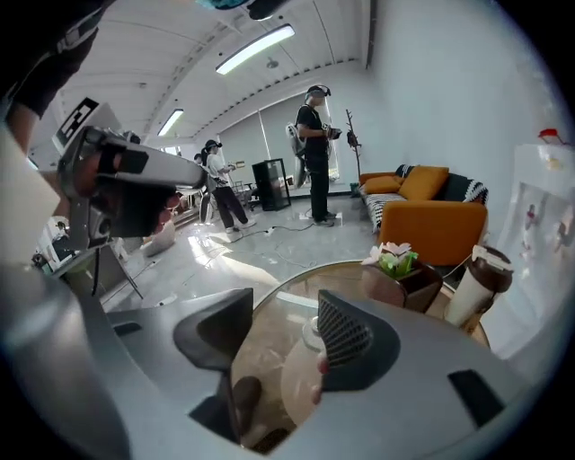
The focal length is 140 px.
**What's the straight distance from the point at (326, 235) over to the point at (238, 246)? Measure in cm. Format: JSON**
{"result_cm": 110}

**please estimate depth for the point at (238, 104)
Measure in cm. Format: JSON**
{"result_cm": 292}

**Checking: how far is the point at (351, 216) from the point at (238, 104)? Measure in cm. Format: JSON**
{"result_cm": 408}

